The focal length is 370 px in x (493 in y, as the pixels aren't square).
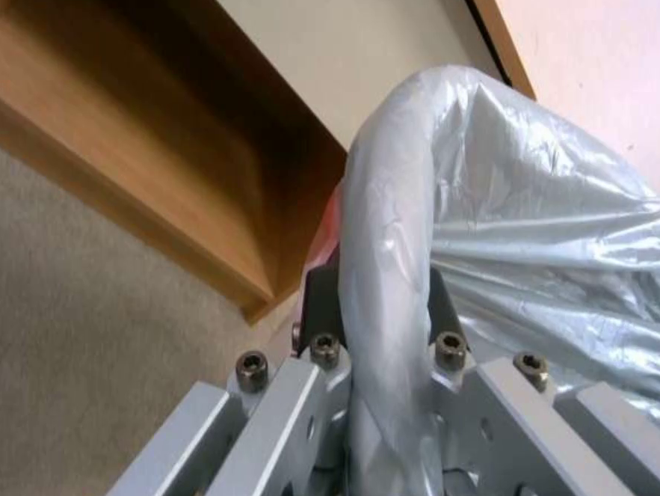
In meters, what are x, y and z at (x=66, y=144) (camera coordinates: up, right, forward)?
(0.081, -0.272, 0.376)

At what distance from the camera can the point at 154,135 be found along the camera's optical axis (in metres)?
0.464

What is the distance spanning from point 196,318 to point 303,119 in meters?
0.341

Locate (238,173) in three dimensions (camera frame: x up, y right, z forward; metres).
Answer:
(0.085, -0.141, 0.561)

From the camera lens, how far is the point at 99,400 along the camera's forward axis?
37.8 cm

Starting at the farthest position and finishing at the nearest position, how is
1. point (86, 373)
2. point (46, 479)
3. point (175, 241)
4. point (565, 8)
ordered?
point (565, 8) → point (175, 241) → point (86, 373) → point (46, 479)

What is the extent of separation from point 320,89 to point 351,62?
0.035 metres

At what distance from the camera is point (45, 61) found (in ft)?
1.266

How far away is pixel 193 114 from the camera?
53.0 cm

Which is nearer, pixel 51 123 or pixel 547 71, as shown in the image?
pixel 51 123

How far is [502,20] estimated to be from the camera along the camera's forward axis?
0.281 m

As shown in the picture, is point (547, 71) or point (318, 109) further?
point (547, 71)

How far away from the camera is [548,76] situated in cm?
71.8

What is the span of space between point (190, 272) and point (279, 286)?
12.4 centimetres

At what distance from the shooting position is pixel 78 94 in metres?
0.402

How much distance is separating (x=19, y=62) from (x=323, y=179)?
0.366 m

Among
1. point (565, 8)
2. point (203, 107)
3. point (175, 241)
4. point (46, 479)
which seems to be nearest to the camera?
point (46, 479)

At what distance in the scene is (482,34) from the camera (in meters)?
0.297

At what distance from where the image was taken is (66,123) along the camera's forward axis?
0.382 m

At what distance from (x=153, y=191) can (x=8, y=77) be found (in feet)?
0.493

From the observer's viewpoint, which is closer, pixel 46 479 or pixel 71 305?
pixel 46 479

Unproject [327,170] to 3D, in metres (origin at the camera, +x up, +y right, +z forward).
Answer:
(0.089, -0.004, 0.566)

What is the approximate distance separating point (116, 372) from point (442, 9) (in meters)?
0.423
